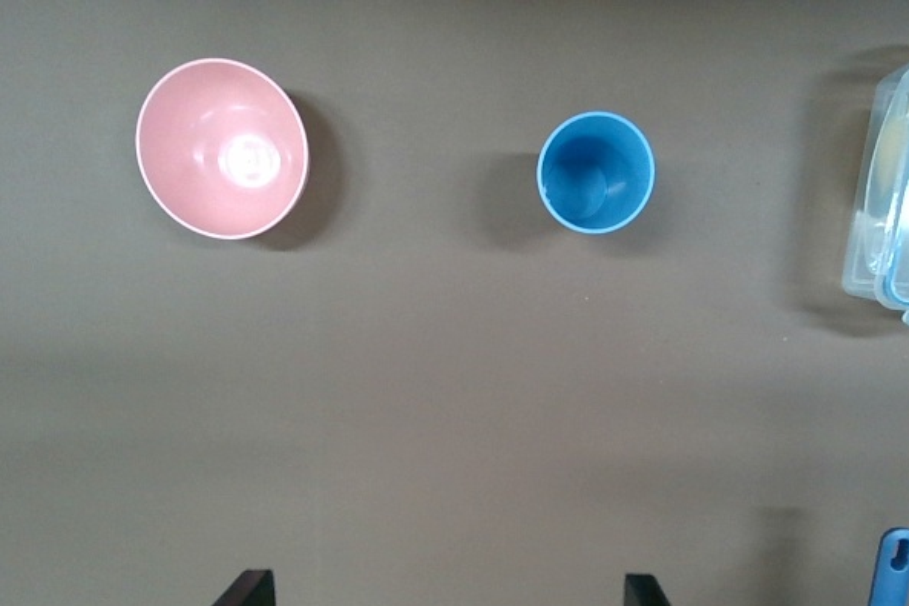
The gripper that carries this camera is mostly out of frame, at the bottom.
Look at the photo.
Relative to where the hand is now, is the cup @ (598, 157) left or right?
Right, I think.
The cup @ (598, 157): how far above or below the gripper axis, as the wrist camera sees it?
A correction of 19.7 cm up.
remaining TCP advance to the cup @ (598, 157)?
About 34.9 cm, forward only.
